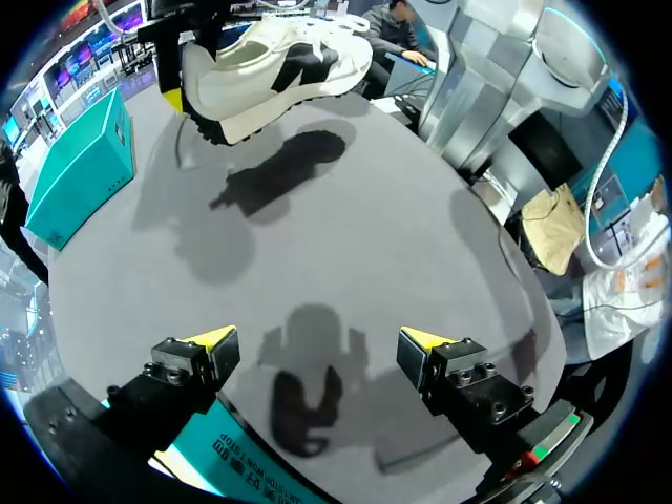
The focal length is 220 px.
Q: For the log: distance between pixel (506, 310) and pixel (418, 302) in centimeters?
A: 21.6 cm
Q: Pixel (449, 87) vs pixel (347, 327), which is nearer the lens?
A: Pixel (347, 327)
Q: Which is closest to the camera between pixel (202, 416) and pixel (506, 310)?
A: Pixel (202, 416)
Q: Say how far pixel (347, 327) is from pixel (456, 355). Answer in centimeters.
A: 22.2 cm
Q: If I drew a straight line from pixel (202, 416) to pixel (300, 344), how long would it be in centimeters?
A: 17.6 cm
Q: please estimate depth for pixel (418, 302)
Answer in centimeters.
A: 30.3 cm
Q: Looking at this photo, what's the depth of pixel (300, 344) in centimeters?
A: 26.0 cm
